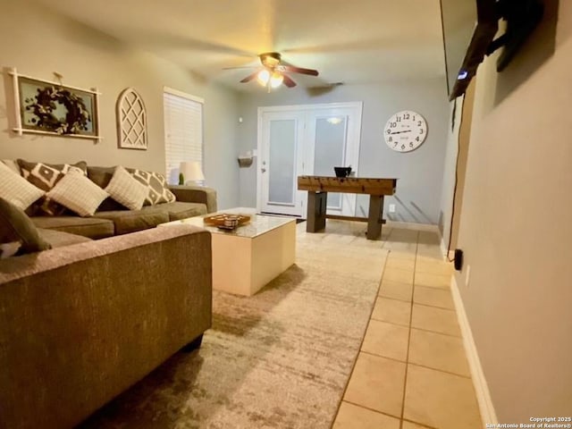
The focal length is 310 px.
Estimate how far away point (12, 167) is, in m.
2.549
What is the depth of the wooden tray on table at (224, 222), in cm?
251.7
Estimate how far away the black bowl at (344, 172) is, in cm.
423.8
